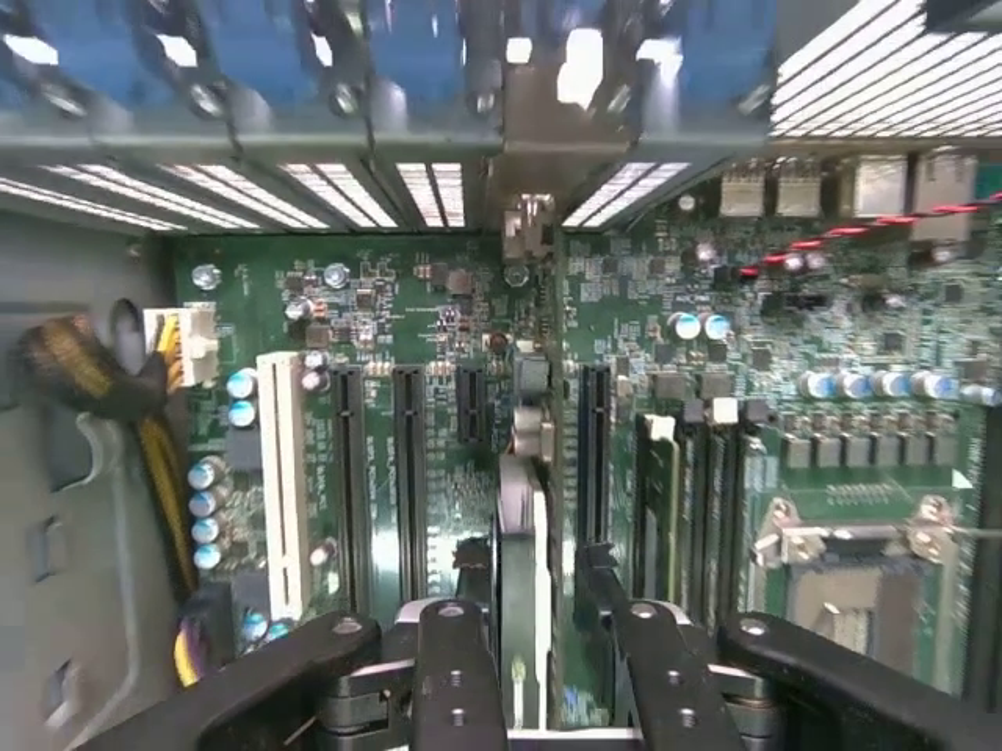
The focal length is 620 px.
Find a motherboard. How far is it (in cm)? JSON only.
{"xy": [731, 407], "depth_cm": 19.2}
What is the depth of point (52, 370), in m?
0.133
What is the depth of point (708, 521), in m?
0.213
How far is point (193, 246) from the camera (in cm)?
19.8
